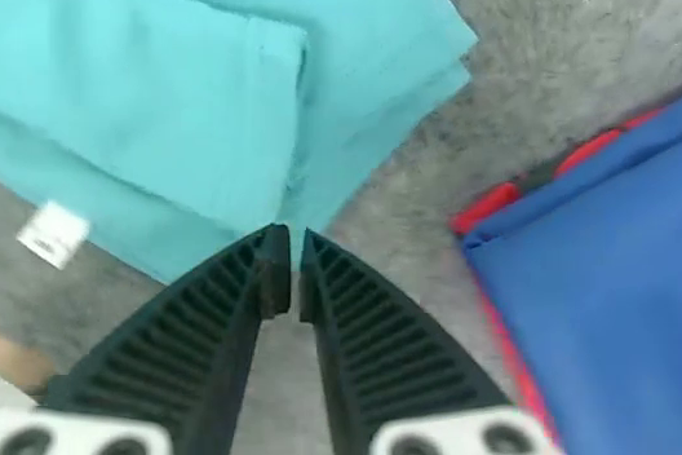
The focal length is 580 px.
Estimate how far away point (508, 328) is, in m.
0.202
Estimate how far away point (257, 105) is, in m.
0.193
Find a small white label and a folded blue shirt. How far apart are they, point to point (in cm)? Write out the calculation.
Small white label: at (53, 232), depth ~ 18.2 cm
Folded blue shirt: at (627, 265), depth ~ 20.5 cm
Gap across the image ~ 19.1 cm
Depth gap = 20.5 - 18.2 = 2.3 cm
Total distance = sqrt(gap across the image**2 + depth gap**2) = sqrt(19.1**2 + 2.3**2) = 19.2 cm
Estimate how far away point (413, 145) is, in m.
0.211
